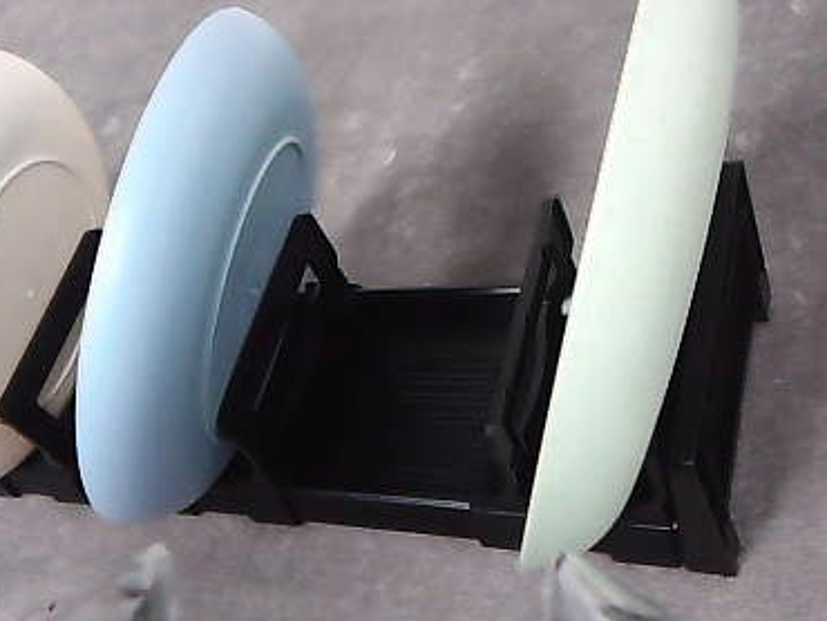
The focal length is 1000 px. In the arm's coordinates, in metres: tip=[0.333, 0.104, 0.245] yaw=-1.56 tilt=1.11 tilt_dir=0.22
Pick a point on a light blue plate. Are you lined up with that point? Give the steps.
Light blue plate: pixel (217, 175)
Spot straight below the gripper: below the picture
Offset right in the picture ≈ -0.073 m
Offset up in the picture ≈ 0.189 m
Picture right, in the arm's axes = (cos(yaw), sin(yaw)) = (cos(-1.56), sin(-1.56)) = (0.011, -1.000)
Picture up, in the arm's axes = (-sin(yaw), cos(yaw)) = (1.000, 0.011)
Move = offset right × picture right + offset up × picture up = -0.073 × (0.011, -1.000) + 0.189 × (1.000, 0.011) = (0.188, 0.075) m
Target = tip + move = (0.333, 0.104) + (0.188, 0.075) = (0.521, 0.179) m
Length of the move = √(0.188² + 0.075²) = 0.202 m
Lined up (within 0.02 m)? 0.202 ≥ 0.02, so no
